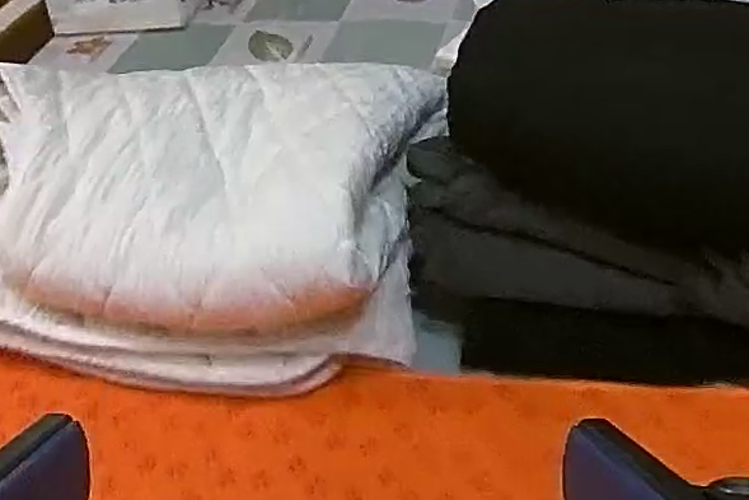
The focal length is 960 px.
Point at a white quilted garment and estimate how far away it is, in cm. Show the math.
Location: (205, 196)
Endpoints: (3, 199), (402, 199)
Size in pixels = 402 - 3 = 399 px
Physical size ~ 21.2 cm
Depth = focal length * physical size / size in pixels = 960 * 21.2 / 399 = 51.0 cm
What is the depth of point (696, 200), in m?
0.396
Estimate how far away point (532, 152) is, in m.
0.426
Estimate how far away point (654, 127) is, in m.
0.396
